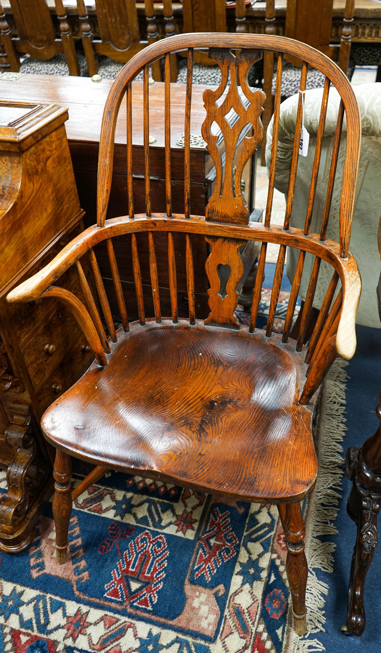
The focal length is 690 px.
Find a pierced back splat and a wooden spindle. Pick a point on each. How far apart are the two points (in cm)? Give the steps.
Pierced back splat: pixel (231, 133), depth ≈ 146.1 cm
Wooden spindle: pixel (274, 140), depth ≈ 142.9 cm
Difference across the image ≈ 9.0 cm
Depth difference = 146.1 - 142.9 = 3.2 cm
Total distance = √(difference across the image² + depth difference²) = √(9.0² + 3.2²) = 9.6 cm
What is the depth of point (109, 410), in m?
1.436
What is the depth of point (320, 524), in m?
1.741
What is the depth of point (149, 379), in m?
1.522
